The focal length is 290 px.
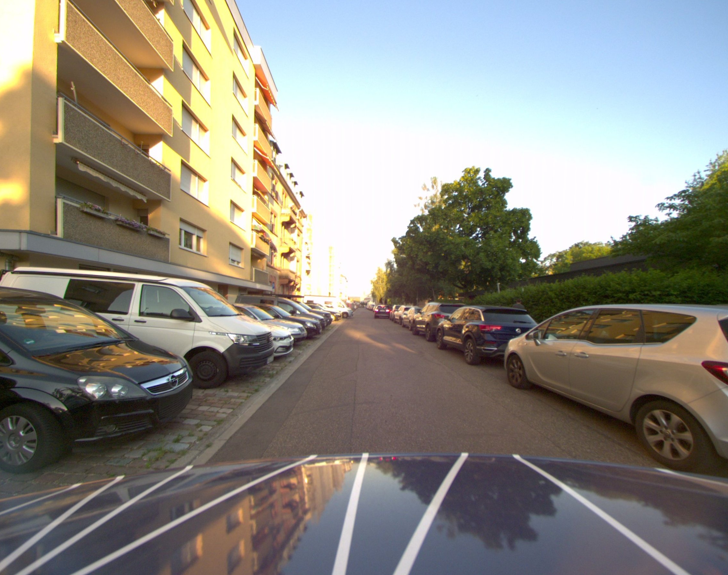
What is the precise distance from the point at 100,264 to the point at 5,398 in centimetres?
835

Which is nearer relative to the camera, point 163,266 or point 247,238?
point 163,266

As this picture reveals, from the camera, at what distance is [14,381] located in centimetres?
258

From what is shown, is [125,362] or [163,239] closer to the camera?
[125,362]

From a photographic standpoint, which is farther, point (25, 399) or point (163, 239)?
point (163, 239)

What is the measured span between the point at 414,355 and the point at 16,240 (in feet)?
34.2

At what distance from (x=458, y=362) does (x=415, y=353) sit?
1.71 m

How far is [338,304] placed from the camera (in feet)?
118

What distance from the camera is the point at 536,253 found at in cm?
2458

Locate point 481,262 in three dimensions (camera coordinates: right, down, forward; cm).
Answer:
(780, -160, 1952)

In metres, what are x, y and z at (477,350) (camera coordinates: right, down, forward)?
(2.71, 1.52, 6.92)

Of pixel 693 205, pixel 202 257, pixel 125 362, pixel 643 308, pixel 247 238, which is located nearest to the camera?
pixel 125 362

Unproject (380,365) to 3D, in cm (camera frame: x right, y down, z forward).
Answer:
(45, 213, 781)

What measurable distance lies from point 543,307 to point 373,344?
7.87 m

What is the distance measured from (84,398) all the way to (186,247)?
14.4 meters

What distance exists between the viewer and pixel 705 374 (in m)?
2.49

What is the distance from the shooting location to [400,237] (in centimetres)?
2739

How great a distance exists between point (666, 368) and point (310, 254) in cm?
4542

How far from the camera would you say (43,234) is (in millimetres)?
8023

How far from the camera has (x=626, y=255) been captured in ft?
38.5

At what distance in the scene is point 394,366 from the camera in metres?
7.62

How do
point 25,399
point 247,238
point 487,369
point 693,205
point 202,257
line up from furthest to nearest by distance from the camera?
point 247,238
point 202,257
point 693,205
point 487,369
point 25,399

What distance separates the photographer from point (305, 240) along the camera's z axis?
43.6 metres
